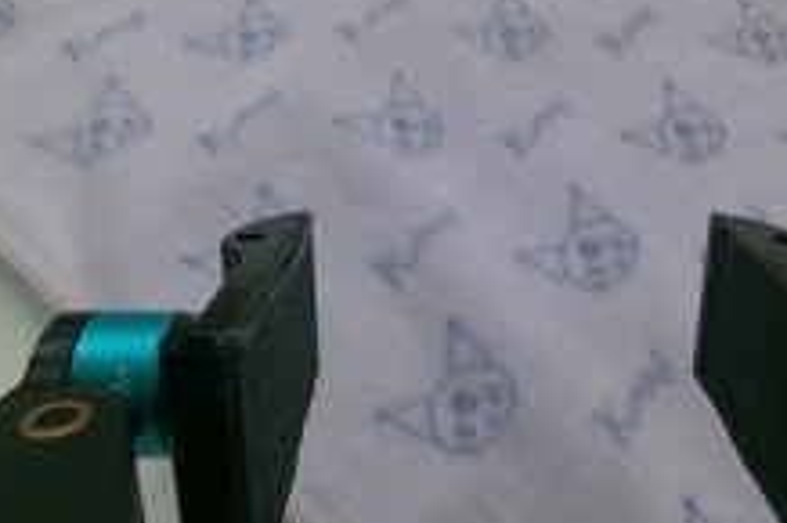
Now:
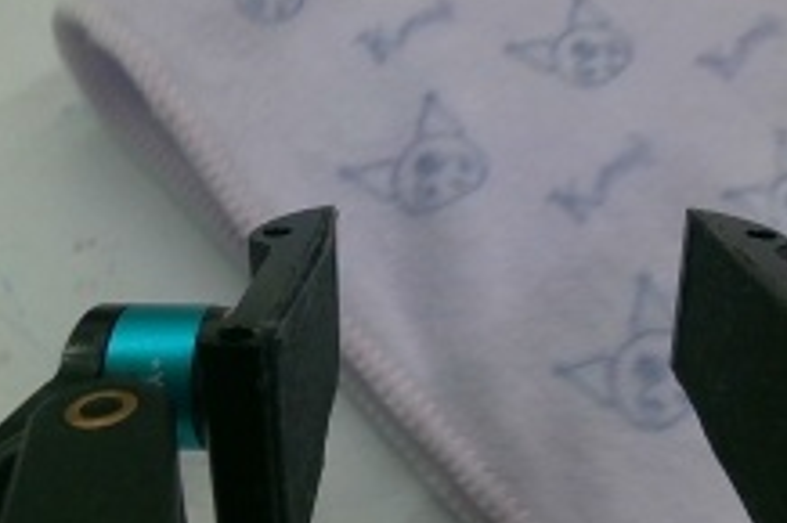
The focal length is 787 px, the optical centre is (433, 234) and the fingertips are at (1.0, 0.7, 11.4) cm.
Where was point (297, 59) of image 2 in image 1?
[1, 63]
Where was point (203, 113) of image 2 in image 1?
out of view
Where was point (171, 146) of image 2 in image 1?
out of view
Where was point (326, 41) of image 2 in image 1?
[30, 50]
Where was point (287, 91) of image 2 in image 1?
out of view
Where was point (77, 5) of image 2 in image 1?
out of view
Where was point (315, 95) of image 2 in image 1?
[14, 88]
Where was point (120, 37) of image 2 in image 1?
out of view
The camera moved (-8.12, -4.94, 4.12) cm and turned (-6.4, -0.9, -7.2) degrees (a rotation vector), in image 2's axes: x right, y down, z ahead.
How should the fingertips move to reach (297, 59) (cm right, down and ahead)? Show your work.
Match in image 1: (1, 63)
Lens distortion: small
Corrected for the turn = (1, 63) rotated by (6.4, 0.9, 7.2) degrees = (33, -84)
Parallax in x = 33 − 297 = -264 px
Pixels from centre = 33 − 433 = -400 px
Depth = (focal length × move right − pixels from centre × move ahead) ÷ parallax = (787 × (-8.12) − (-400) × 4.12) ÷ (-264) = (-6390.44 − (-1648)) ÷ (-264) = -4742.44 ÷ (-264) = 18.0 cm
Right of the camera = (x − centre x) × depth ÷ focal length = (297 − 433) × 18.0 ÷ 787 = -3.1 cm
Down from the camera = (y − centre y) × depth ÷ focal length = (59 − 234) × 18.0 ÷ 787 = -4.0 cm
Offset = (right, down, depth) − fingertips = (-3.1, -4.0, 18.0) − (1.0, 0.7, 11.4) = (-4.1, -4.7, 6.6) cm
Would the fingertips close on that exact spot? no
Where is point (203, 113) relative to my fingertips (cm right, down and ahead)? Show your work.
Match in image 1: out of view, so can't triangulate
Estimated depth ≈ 15.9 cm
Right of the camera = (x − centre x) × depth ÷ focal length = (203 − 433) × 15.9 ÷ 787 = -4.6 cm
Down from the camera = (y − centre y) × depth ÷ focal length = (113 − 234) × 15.9 ÷ 787 = -2.4 cm
Offset = (right, down, depth) − fingertips = (-4.6, -2.4, 15.9) − (1.0, 0.7, 11.4) = (-5.6, -3.1, 4.5) cm
Would the fingertips close on that exact spot? no
